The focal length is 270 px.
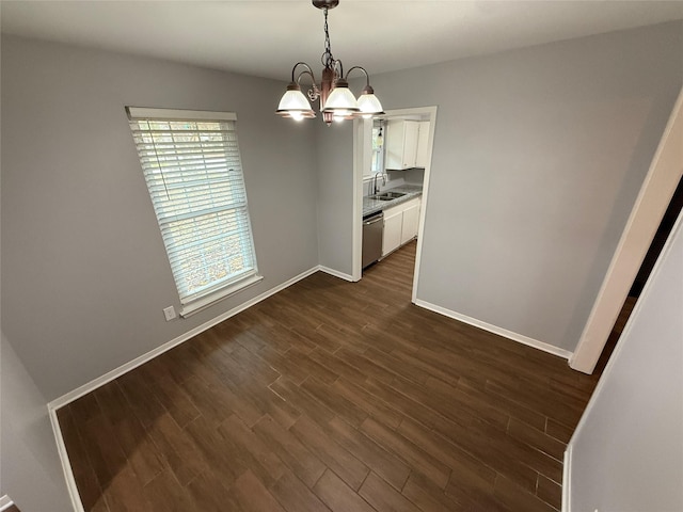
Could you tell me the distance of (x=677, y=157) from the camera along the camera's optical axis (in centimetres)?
148

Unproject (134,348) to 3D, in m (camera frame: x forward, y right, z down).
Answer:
(2.22, -1.72, 0.77)

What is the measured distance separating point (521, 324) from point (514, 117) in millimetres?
1739

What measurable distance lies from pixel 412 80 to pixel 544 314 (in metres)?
2.30

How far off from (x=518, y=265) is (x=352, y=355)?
1620 millimetres

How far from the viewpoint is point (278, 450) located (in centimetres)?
162

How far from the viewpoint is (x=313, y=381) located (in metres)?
2.09

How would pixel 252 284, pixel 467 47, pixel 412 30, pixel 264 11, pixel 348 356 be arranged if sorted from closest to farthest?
pixel 264 11
pixel 412 30
pixel 467 47
pixel 348 356
pixel 252 284

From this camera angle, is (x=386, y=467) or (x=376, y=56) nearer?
(x=386, y=467)

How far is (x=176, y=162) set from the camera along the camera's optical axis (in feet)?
6.97

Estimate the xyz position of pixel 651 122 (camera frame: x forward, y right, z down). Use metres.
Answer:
(1.57, 1.83, -0.79)

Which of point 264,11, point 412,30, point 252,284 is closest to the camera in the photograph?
point 264,11

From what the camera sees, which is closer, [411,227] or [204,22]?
[204,22]

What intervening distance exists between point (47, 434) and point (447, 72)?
362 cm

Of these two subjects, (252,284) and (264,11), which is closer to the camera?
(264,11)

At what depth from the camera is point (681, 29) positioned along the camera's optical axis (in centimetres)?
141

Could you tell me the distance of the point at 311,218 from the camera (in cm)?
346

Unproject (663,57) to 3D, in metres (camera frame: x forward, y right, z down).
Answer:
(1.47, 1.77, -1.10)

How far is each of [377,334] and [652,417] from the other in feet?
6.04

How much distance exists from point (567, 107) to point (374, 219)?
2.18 m

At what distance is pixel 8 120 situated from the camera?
1.43 m

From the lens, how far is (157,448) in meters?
1.64

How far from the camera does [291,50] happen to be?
178 centimetres
